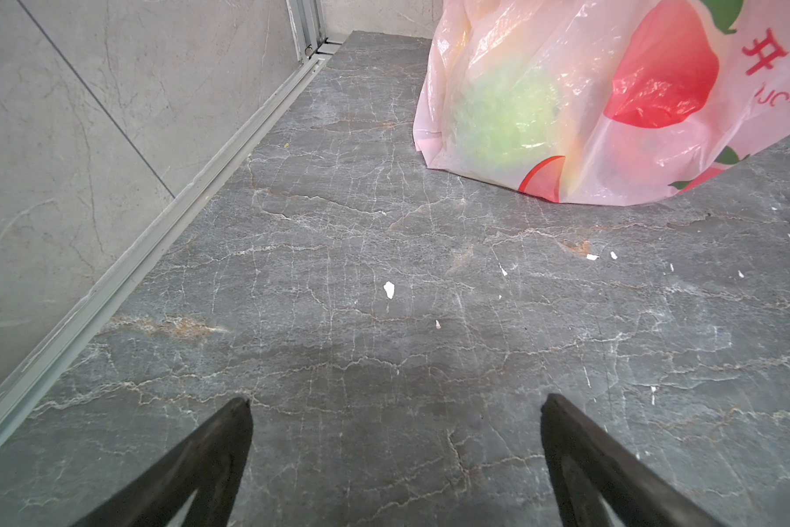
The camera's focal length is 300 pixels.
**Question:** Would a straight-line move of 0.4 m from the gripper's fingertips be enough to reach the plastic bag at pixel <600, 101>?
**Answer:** Yes

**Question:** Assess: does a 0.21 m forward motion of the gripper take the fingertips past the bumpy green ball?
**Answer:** Yes

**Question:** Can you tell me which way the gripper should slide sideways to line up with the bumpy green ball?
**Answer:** Right

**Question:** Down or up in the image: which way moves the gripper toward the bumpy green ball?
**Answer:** Up

